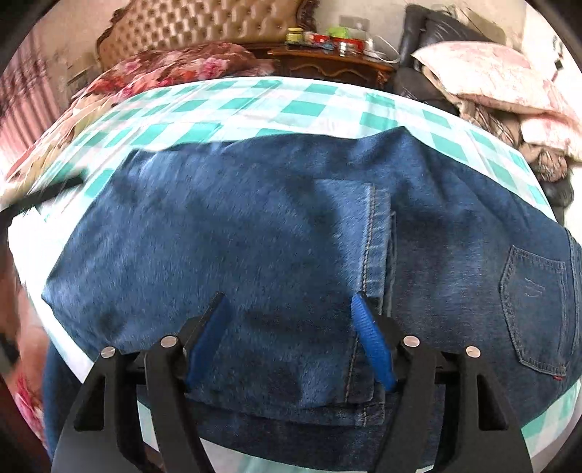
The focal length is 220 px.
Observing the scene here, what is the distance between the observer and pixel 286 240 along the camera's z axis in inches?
5.63

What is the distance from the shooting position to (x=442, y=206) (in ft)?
0.50

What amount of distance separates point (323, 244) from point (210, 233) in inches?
3.01

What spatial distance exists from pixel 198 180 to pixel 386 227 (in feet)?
0.49

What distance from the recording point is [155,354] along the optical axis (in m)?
0.06

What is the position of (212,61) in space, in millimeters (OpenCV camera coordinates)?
(-373, -833, 738)

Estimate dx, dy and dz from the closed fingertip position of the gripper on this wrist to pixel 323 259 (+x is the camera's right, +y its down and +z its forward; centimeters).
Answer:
(1.7, -2.5, 0.6)

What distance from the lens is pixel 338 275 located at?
0.426ft

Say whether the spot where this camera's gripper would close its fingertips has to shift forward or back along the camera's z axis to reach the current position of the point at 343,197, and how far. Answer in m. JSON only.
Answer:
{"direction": "forward", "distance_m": 0.022}

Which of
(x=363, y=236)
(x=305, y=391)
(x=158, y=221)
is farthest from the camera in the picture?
(x=158, y=221)

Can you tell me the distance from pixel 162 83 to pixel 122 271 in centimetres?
89.1

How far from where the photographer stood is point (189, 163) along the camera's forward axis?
0.18 m

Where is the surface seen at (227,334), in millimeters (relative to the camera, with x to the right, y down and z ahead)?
(-37, 52, 114)

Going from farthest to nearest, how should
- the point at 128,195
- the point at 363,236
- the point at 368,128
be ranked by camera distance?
the point at 368,128 → the point at 128,195 → the point at 363,236

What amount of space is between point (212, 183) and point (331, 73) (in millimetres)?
973

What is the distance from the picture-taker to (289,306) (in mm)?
121

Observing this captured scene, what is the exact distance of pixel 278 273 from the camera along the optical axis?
0.434 feet

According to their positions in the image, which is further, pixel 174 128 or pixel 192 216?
pixel 174 128

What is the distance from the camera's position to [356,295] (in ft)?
0.35

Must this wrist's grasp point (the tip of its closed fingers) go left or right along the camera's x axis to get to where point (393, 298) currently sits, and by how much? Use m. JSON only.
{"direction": "right", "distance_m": 0.059}

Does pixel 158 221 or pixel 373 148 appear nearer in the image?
pixel 158 221

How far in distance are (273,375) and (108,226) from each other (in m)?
0.19

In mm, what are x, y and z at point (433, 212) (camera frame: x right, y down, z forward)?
(109, -23, 150)

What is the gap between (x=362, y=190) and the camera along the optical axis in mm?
141

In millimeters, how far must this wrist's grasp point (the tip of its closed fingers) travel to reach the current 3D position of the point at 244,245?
49

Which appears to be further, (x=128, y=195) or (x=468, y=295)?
(x=128, y=195)

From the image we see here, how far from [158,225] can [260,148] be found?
0.365 ft
